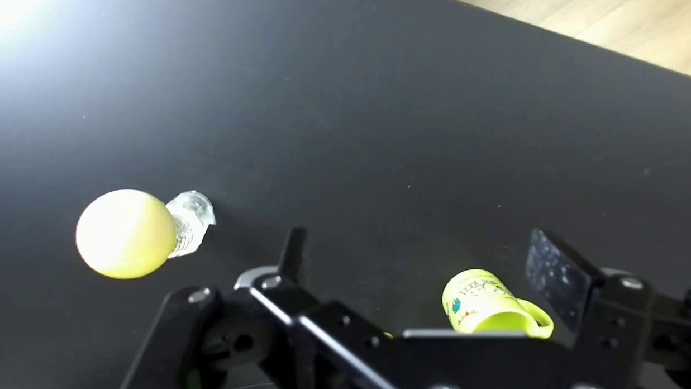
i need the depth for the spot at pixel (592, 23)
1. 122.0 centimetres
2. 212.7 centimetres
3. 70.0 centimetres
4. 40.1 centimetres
1.

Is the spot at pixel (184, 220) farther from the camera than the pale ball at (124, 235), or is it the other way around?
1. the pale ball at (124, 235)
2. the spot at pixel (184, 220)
2.

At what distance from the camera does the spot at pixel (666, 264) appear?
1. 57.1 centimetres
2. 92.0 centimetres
1.

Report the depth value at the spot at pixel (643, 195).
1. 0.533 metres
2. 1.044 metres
1.

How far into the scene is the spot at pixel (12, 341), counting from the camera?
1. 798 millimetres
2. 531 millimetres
2.

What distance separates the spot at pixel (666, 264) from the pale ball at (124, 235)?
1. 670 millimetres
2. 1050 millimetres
1.

